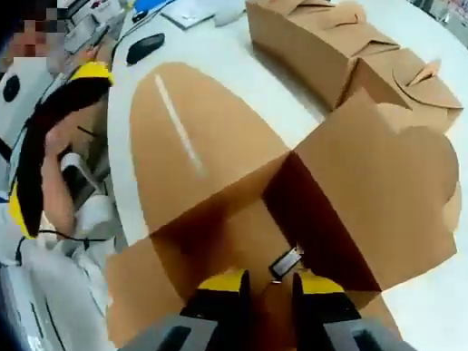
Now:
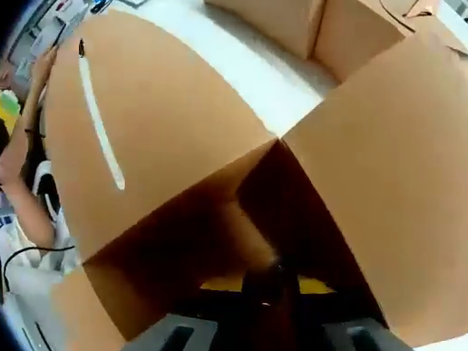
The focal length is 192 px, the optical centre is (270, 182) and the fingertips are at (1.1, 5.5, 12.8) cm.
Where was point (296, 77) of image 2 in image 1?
[321, 118]
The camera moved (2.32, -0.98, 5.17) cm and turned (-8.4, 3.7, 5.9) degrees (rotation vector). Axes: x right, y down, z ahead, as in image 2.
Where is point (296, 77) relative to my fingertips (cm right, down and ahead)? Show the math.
Match in image 1: (321, 118)
Lens distortion: too large to triangulate
Depth ≈ 14.2 cm
Right of the camera ≈ 2.2 cm
Down from the camera ≈ -8.8 cm
From the fingertips = (right, down, depth) - fingertips = (2.2, -8.8, 14.2) - (1.1, 5.5, 12.8) = (1.1, -14.3, 1.4) cm
Would the fingertips close on that exact spot? no
